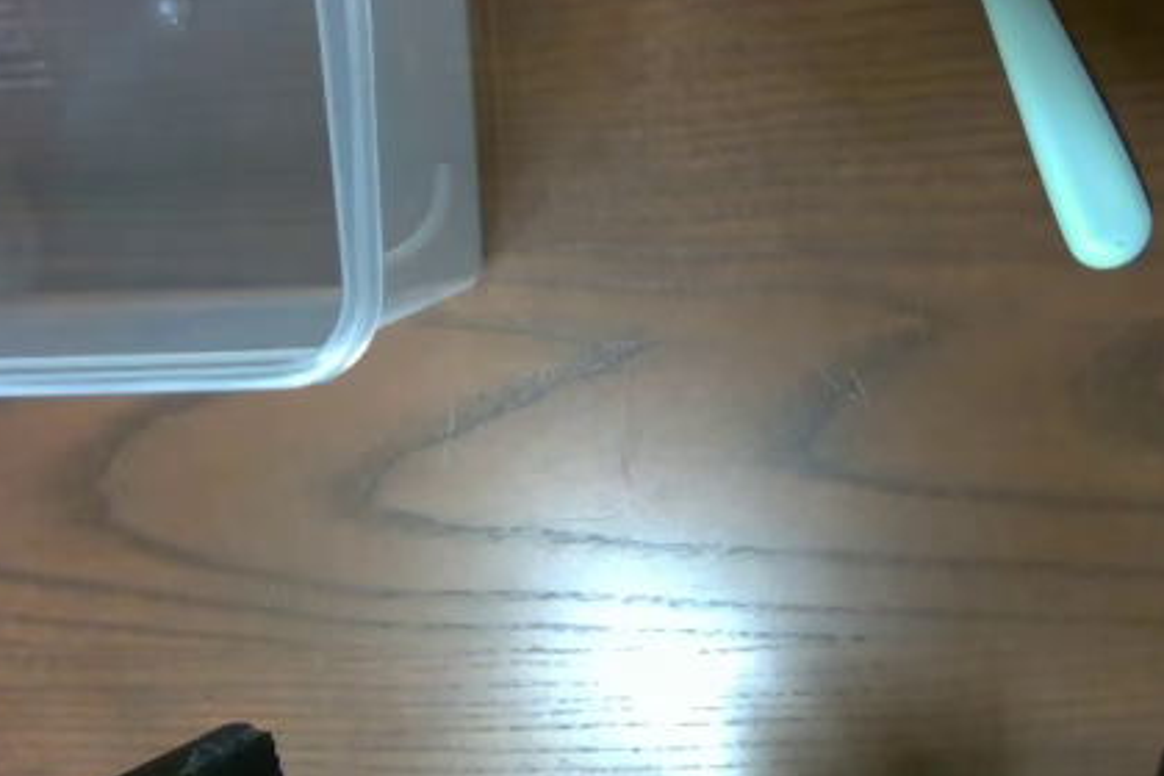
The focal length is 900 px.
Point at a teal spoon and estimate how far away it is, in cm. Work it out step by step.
Position in the image: (1087, 175)
Opposite edges: (1029, 134), (1104, 107)
Apparent span = sqrt((1104 - 1029)^2 + (134 - 107)^2) = 80 px
True span ≈ 2.0 cm
Distance from the camera = focal length * true span / apparent span = 900 * 2.0 / 80 = 22.5 cm
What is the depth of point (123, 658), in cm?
31.2
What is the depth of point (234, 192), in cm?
26.2
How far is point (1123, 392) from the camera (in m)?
0.251
